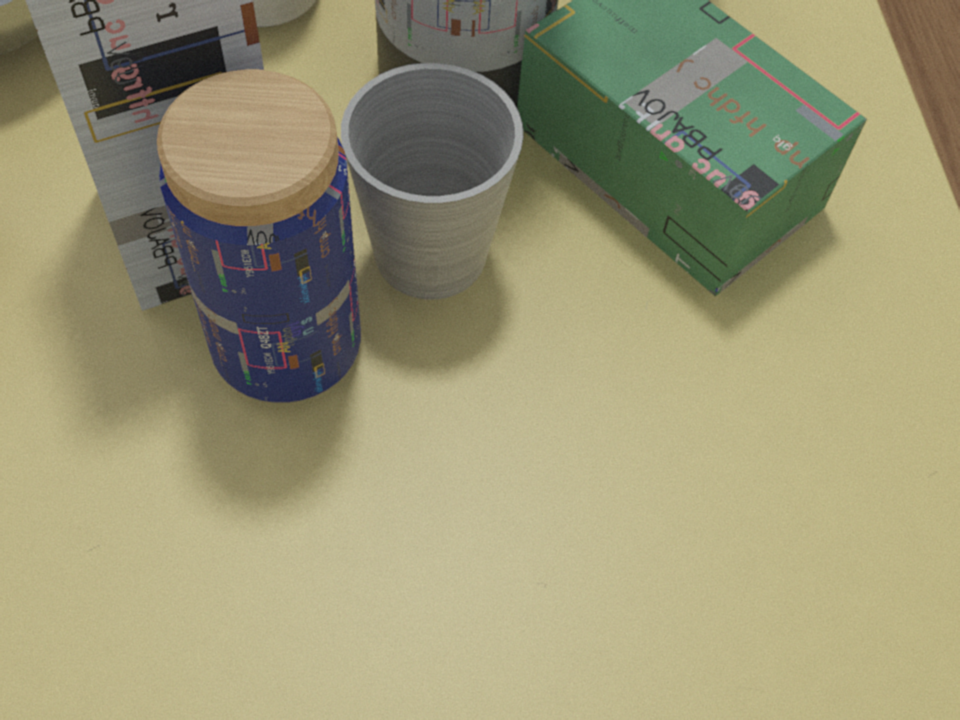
Note to self: check how much farther the cup at (x=431, y=155) is from the camera than the jar at (x=264, y=231).
about 5.0 inches
Estimate depth: the box at (x=685, y=127).
about 20.0 inches
What's the depth to the spot at (x=443, y=143)?
about 20.6 inches
Now find how far the jar at (x=264, y=231) is from the cup at (x=431, y=155).
about 5.8 inches
how far away is the spot at (x=717, y=213) from the camera in this shot
about 19.8 inches
Please determine how far apart the spot at (x=443, y=143) and the box at (x=685, y=127) are.
about 4.1 inches
camera to the spot at (x=604, y=577) distance pls
about 18.6 inches
From where this photo was taken, how far away is the spot at (x=402, y=614)?
about 18.2 inches
